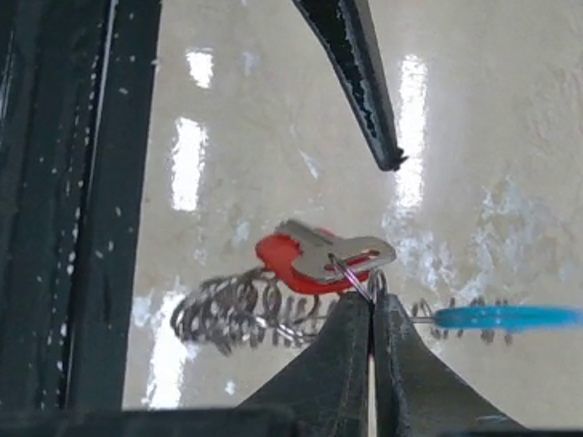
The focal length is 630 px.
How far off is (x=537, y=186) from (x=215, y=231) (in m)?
0.24

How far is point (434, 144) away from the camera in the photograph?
0.47 meters

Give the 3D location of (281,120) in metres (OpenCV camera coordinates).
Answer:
(-0.007, -0.073, 0.477)

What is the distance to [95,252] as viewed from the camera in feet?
1.52

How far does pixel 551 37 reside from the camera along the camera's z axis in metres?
0.48

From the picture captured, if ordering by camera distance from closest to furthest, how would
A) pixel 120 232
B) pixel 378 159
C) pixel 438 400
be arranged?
pixel 438 400
pixel 378 159
pixel 120 232

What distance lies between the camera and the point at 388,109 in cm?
15.2

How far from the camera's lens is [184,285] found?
455 mm

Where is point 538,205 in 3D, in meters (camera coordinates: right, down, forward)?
(0.186, -0.010, 0.456)

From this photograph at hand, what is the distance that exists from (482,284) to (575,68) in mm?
191

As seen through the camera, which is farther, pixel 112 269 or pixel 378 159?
pixel 112 269

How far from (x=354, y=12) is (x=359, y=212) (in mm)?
335

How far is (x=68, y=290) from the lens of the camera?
0.46m

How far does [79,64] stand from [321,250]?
385 millimetres

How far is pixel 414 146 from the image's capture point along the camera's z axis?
46.9cm

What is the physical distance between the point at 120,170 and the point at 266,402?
412 millimetres

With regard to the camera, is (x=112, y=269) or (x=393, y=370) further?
(x=112, y=269)

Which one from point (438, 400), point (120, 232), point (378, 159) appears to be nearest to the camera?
point (438, 400)

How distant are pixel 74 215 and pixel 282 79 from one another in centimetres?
17.9

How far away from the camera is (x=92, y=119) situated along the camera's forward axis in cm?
48.2

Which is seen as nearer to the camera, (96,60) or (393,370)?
(393,370)

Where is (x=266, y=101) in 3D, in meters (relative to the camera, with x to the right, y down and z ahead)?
(-0.017, -0.087, 0.480)

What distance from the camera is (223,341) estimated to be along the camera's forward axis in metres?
0.45
